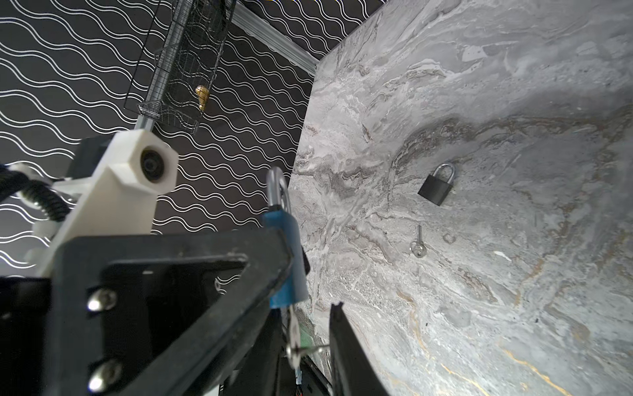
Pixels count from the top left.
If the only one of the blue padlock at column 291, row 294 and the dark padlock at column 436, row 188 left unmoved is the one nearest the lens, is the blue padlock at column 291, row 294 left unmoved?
yes
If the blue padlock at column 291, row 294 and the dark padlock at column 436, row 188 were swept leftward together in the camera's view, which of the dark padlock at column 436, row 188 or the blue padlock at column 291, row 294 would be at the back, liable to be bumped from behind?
the dark padlock
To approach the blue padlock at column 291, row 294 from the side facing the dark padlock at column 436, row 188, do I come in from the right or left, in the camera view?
right
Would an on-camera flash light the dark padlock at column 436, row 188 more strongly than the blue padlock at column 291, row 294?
no
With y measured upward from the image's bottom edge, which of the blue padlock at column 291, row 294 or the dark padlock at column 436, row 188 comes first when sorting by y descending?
the dark padlock
